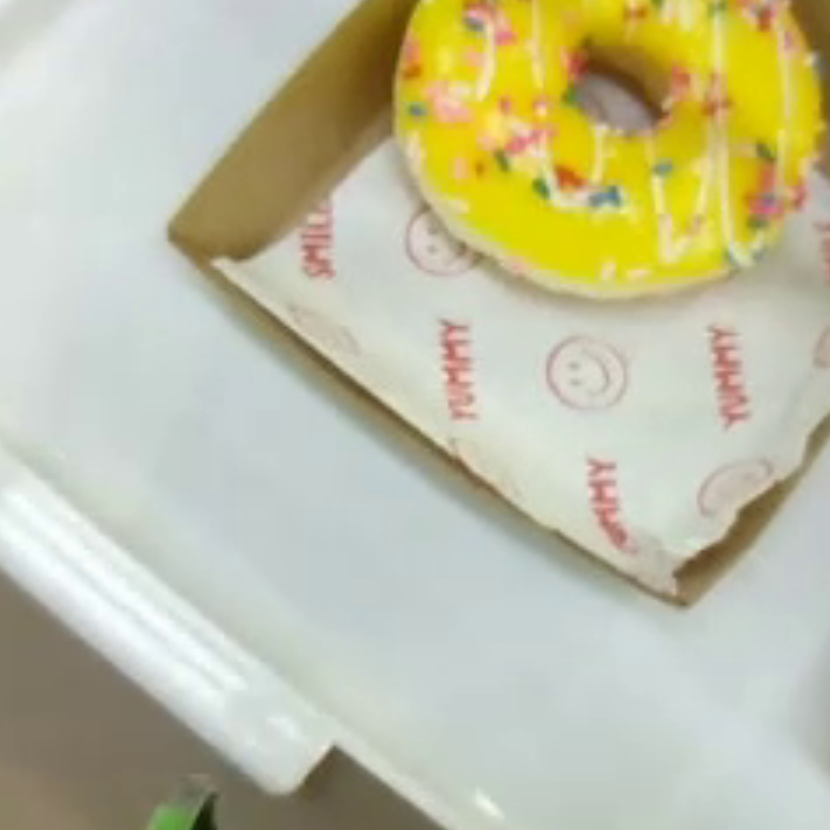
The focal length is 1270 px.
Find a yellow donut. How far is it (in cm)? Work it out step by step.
Location: (586, 208)
Edges: (403, 46), (812, 155)
Apparent size = sqrt((812 - 403)^2 + (155 - 46)^2) = 423 px
Actual size: about 9.2 cm
Distance = focal length * actual size / apparent size = 1270 * 9.2 / 423 = 27.6 cm
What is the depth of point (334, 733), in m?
0.24
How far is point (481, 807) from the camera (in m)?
0.26
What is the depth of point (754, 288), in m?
0.28
